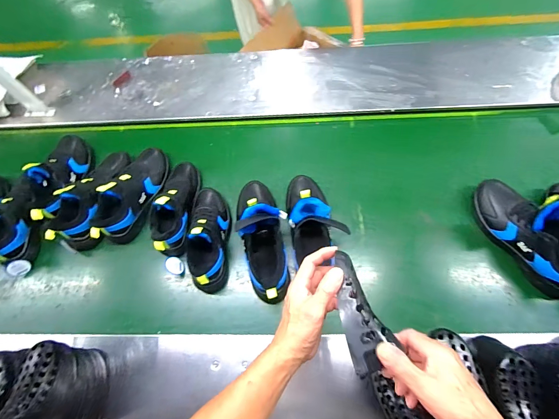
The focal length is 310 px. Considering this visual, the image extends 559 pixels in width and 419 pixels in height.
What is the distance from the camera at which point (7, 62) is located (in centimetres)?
81.1

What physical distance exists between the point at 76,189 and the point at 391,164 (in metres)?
0.787

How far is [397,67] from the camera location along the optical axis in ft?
2.937

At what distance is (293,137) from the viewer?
84.9cm

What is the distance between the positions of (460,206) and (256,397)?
67.4 cm

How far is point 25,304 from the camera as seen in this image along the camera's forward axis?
2.436ft

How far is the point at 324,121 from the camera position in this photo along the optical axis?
34.24 inches

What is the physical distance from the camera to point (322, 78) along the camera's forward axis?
35.63 inches

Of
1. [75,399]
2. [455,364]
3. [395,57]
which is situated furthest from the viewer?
[395,57]

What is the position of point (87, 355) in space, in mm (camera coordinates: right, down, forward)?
(-380, 290, 602)

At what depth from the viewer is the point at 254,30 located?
1545 mm

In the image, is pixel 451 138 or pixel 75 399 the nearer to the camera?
pixel 75 399

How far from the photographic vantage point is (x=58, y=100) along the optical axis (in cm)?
89.0

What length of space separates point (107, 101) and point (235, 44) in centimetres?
102.7

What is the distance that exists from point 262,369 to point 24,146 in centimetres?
103.7

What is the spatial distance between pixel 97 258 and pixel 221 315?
14.37 inches

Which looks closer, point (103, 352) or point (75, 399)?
point (75, 399)

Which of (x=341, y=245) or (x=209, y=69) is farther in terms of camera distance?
(x=209, y=69)

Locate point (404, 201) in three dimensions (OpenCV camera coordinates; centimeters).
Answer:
(31.6, -2.1, 77.6)

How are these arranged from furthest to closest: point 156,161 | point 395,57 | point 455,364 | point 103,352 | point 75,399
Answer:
point 395,57, point 156,161, point 103,352, point 75,399, point 455,364

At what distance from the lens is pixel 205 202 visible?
0.767 m

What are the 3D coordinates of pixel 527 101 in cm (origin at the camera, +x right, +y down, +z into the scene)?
(69.1, -30.2, 85.8)

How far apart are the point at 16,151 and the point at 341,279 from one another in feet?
3.573
